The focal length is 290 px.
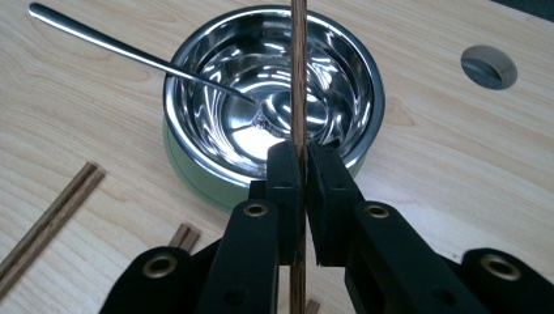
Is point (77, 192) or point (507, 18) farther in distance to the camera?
point (507, 18)

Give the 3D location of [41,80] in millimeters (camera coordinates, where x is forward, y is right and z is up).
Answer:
(235, -196, 64)

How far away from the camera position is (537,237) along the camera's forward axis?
199 millimetres

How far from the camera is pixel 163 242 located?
0.190 m

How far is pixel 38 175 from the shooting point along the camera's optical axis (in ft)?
0.672

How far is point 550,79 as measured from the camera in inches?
9.95

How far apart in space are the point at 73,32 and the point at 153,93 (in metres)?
0.085

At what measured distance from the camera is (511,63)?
26.0 cm

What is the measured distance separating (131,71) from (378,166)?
0.218m

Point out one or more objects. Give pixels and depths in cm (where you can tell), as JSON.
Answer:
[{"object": "steel bowl", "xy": [340, 72], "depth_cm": 20.3}, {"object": "single chopstick", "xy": [298, 67]}, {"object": "spoon", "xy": [132, 54], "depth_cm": 16.5}]

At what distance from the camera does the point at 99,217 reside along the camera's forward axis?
0.195m

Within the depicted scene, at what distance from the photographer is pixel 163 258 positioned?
0.061m

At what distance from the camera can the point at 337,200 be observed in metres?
0.076

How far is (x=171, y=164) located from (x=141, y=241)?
0.185 feet

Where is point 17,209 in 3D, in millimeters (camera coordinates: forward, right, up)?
(195, -179, -37)

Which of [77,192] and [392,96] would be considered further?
[392,96]

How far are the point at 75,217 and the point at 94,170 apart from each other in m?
0.034

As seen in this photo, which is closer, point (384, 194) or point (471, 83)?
point (384, 194)
